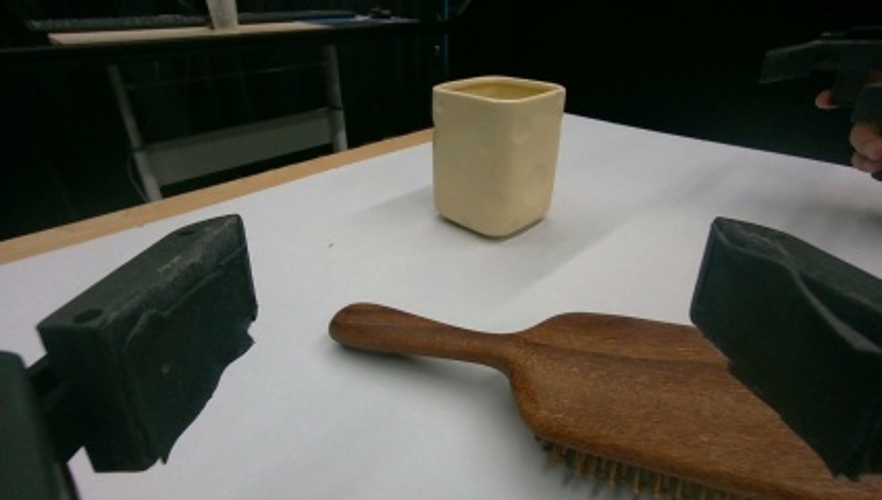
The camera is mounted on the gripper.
Dragging the mouse pointer from the wooden hairbrush to the cup in this image, which way would it move, right or left?
Answer: Left
With zero at the image's left edge, would a horizontal ruler reading at the wooden hairbrush exceed one at the cup?
Answer: Yes
